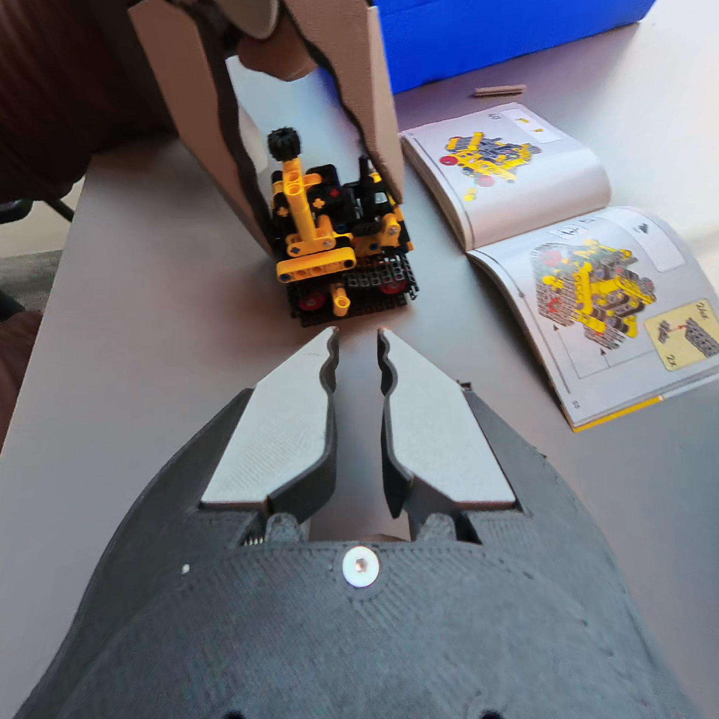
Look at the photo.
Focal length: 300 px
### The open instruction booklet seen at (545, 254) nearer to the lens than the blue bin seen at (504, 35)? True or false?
true

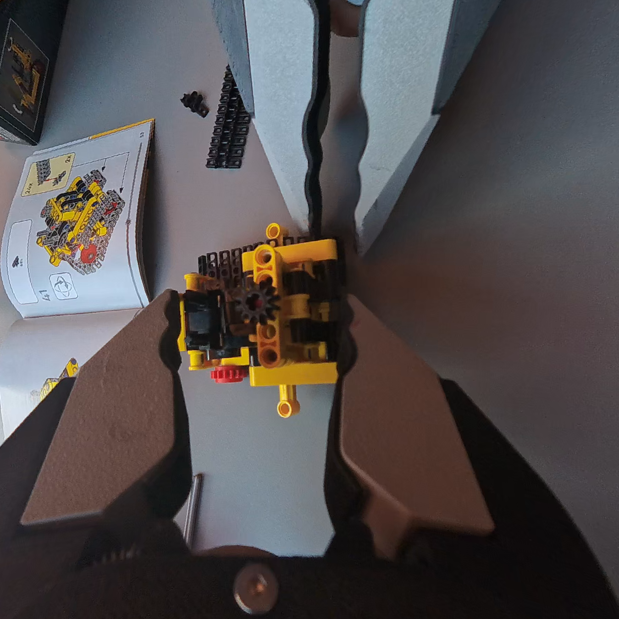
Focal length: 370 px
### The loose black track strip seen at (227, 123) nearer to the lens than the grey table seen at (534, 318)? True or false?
false

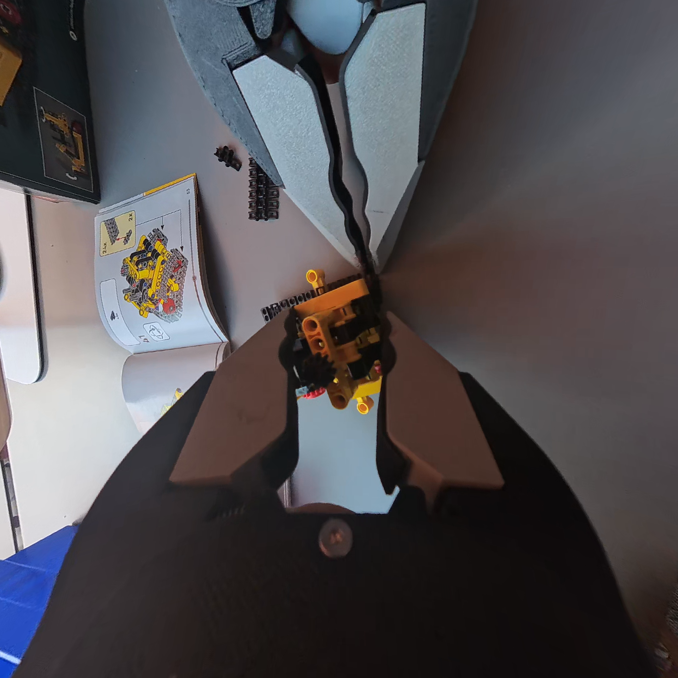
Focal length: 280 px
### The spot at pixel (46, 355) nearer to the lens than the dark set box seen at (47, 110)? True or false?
false

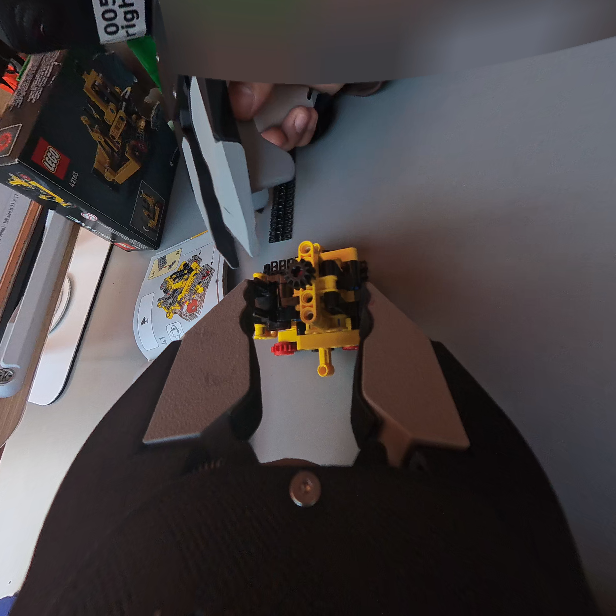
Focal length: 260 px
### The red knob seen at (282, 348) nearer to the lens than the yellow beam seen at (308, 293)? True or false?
false

